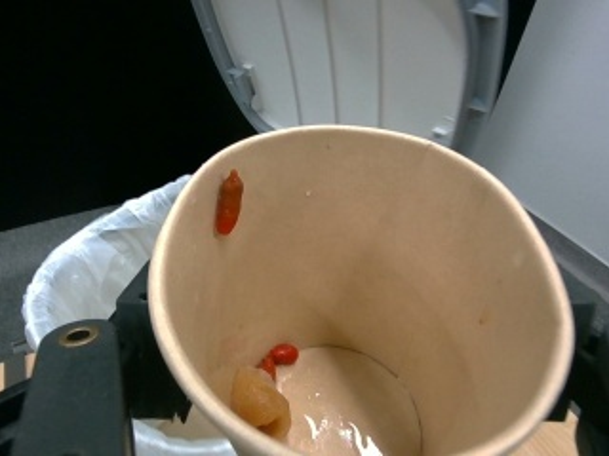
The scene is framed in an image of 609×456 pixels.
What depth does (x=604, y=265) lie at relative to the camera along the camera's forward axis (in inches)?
54.57

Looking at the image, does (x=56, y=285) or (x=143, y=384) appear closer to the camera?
(x=143, y=384)

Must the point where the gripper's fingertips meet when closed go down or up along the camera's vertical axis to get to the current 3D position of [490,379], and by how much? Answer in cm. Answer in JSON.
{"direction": "down", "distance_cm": 2.5}

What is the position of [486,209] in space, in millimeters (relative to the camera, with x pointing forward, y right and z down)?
(91, 40, -4)

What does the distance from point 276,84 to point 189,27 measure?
3.454ft

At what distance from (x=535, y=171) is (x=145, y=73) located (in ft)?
4.510

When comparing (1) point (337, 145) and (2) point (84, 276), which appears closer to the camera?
(1) point (337, 145)

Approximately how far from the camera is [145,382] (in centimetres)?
7.6

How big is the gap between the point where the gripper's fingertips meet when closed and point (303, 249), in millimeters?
23

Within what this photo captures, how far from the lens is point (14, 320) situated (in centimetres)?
116.8

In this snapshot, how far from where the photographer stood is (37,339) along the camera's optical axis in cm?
19.6

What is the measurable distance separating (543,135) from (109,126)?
4.749 feet

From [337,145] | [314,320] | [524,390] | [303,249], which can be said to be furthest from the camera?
[314,320]

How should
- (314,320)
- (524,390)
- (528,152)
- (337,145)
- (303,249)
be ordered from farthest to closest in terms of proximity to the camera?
(528,152), (314,320), (303,249), (337,145), (524,390)

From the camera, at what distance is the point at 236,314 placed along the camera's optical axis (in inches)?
4.85

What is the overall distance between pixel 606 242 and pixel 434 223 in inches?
62.27

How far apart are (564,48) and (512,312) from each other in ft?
5.131

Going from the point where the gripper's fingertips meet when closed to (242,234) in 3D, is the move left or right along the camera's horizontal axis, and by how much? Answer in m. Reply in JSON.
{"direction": "left", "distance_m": 0.023}

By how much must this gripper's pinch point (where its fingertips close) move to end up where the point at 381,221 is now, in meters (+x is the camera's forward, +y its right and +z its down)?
(0.011, 0.016, -0.008)

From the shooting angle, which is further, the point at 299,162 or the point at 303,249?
the point at 303,249

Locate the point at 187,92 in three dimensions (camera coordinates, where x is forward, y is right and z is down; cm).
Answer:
(127.8, -36.5, -42.4)

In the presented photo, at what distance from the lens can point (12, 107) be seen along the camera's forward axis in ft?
3.692

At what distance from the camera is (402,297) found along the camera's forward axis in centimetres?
13.3

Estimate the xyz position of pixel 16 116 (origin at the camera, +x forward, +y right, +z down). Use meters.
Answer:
(1.145, -0.816, -0.315)

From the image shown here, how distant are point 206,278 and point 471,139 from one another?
0.162 metres

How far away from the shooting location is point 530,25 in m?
1.388

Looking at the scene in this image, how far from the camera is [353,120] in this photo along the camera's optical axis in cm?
26.1
